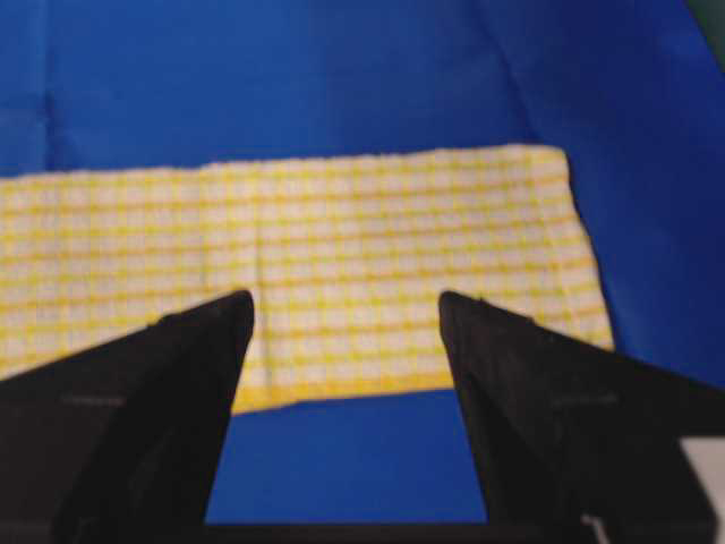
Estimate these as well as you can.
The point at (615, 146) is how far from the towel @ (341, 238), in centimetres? Approx. 16.8 centimetres
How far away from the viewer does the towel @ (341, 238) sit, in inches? Approx. 15.3 inches
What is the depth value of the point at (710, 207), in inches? Approx. 15.7 inches
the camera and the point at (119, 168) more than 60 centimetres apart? Nope
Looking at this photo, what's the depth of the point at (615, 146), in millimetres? Approx. 420 millimetres
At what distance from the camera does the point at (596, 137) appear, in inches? Approx. 16.6 inches
